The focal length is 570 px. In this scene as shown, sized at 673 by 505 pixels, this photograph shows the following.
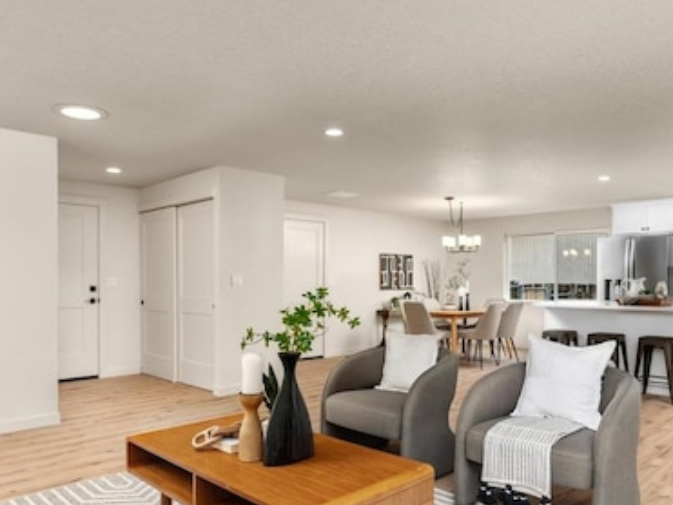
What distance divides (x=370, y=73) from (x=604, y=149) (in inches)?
102

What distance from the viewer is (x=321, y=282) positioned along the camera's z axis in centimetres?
823

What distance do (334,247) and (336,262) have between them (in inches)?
8.5

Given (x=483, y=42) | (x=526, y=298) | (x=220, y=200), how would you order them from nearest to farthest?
(x=483, y=42), (x=220, y=200), (x=526, y=298)

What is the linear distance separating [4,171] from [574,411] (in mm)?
4197

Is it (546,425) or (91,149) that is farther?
(91,149)

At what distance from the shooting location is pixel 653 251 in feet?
22.9

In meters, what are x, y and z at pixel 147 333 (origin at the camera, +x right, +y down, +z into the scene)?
(-2.22, 0.97, 6.78)

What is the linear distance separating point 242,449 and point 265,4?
1782 millimetres

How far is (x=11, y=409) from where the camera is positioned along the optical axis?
4319mm

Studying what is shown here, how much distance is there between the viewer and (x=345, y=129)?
4.21m

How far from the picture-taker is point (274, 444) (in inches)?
84.0

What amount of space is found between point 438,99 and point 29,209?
3.15 meters

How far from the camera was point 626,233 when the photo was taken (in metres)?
7.59

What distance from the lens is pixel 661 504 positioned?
275 centimetres

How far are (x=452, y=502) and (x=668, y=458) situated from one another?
167 centimetres

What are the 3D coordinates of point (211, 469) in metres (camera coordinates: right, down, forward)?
(-0.46, 0.81, 2.07)

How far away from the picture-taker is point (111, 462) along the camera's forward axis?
354cm

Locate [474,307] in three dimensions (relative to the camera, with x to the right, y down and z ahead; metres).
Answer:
(2.38, 0.96, 9.57)

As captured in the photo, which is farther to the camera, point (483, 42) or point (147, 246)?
point (147, 246)

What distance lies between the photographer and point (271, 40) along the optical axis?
273 cm

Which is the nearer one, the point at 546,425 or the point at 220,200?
the point at 546,425

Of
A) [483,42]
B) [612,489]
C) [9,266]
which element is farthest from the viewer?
[9,266]
